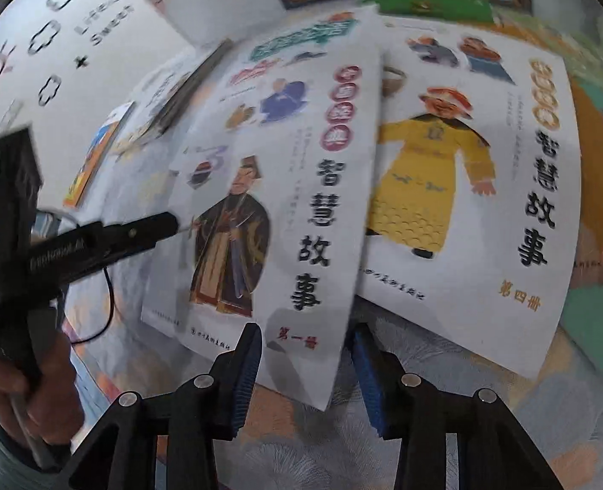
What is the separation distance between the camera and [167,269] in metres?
0.178

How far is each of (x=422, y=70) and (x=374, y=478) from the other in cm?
22.5

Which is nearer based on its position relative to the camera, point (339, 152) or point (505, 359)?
point (505, 359)

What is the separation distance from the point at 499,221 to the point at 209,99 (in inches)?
10.78

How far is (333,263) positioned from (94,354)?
0.906ft

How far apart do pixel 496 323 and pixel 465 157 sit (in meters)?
0.074

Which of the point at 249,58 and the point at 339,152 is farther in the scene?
the point at 249,58

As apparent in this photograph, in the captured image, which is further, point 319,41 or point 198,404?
point 319,41

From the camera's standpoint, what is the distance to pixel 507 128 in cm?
9.4

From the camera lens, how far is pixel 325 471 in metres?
0.092

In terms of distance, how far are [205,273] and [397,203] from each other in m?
0.118

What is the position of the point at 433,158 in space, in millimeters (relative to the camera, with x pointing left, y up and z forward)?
(-60, 40, 104)

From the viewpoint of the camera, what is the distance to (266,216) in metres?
0.141

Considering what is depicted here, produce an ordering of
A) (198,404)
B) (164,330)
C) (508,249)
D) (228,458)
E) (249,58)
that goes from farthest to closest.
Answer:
(249,58) → (164,330) → (228,458) → (508,249) → (198,404)

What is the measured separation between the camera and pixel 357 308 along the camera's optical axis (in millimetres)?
114

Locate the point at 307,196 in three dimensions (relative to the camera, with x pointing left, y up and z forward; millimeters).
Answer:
(-3, 24, 130)

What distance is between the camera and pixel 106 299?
0.213 meters

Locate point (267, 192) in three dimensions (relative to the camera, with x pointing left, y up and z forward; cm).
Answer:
(1.9, 2.9, 14.5)

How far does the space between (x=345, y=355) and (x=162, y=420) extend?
81mm

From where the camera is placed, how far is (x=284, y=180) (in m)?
0.141

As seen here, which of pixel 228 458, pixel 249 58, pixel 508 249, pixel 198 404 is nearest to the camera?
pixel 198 404

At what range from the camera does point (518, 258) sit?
3.15 inches

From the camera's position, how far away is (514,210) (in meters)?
0.085
